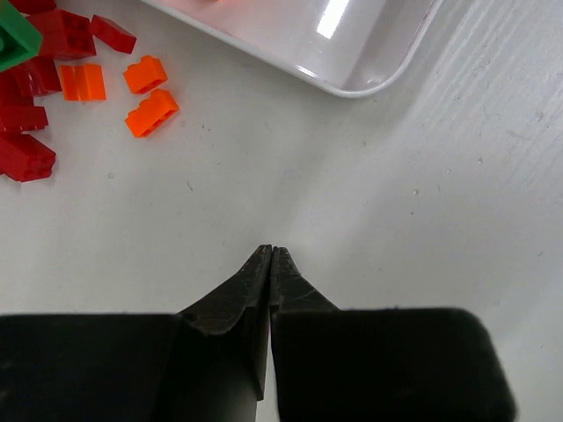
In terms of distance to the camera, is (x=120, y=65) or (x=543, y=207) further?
(x=120, y=65)

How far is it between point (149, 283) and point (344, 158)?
12.5 centimetres

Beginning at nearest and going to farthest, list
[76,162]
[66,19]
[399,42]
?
[399,42], [66,19], [76,162]

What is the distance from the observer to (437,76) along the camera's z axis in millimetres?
124

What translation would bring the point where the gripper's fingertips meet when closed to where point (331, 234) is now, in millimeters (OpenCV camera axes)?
(27, -8, 3)

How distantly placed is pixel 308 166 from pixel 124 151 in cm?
9.2

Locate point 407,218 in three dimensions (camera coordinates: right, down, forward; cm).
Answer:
(5.1, 0.1, 14.2)

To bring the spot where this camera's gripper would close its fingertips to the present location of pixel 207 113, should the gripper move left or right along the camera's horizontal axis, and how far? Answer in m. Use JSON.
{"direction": "left", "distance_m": 0.028}

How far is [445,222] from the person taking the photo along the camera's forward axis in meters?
0.138

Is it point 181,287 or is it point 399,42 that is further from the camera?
point 181,287

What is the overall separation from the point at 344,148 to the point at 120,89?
10.8 cm

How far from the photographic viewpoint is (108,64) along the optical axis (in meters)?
0.158

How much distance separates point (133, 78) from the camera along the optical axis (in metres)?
0.150

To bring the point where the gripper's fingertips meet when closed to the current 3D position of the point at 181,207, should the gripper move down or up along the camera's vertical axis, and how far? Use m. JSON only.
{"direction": "up", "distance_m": 0.020}

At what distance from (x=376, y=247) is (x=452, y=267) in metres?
0.032

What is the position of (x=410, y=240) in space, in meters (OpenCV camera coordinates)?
(0.053, 0.010, 0.144)

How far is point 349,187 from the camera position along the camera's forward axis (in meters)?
0.145

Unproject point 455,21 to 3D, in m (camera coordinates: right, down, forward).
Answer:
(0.059, -0.067, 0.118)

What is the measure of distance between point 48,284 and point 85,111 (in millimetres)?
113

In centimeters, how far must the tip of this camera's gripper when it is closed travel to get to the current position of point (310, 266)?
2.2

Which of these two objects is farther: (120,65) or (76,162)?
(76,162)

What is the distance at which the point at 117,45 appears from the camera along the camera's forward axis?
0.146m

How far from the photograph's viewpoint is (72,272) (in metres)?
0.202

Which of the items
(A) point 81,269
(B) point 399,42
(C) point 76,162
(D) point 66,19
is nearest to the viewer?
(B) point 399,42

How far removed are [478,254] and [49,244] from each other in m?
0.225

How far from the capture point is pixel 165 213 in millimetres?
173

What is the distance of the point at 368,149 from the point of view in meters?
0.138
